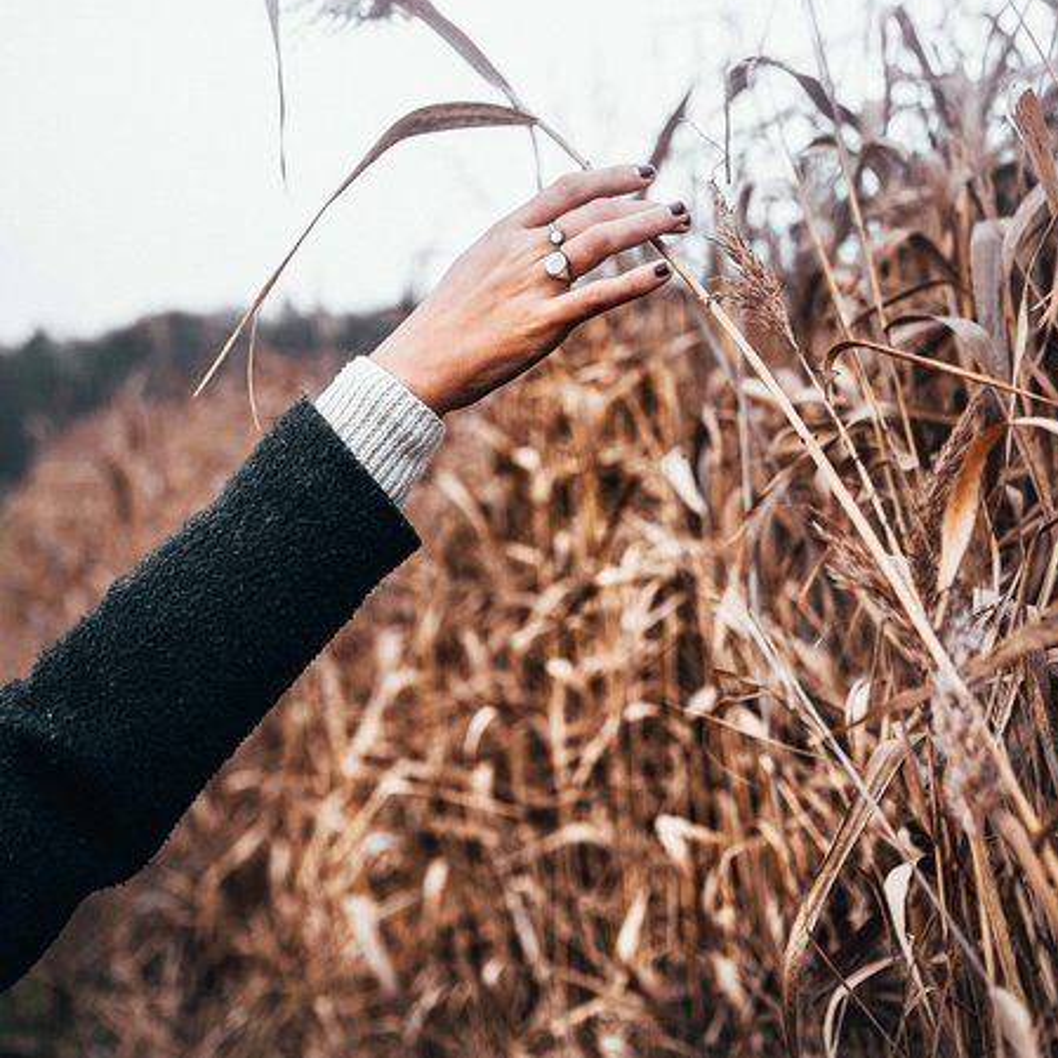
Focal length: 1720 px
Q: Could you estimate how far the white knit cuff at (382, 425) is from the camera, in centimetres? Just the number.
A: 90.9
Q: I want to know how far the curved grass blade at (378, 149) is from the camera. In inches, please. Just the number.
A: 35.6
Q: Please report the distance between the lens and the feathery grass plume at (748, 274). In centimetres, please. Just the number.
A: 84.3
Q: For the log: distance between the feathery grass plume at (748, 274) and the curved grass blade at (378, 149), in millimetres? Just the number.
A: 210
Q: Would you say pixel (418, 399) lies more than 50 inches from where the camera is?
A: No.
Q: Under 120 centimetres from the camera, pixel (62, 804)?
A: Yes.
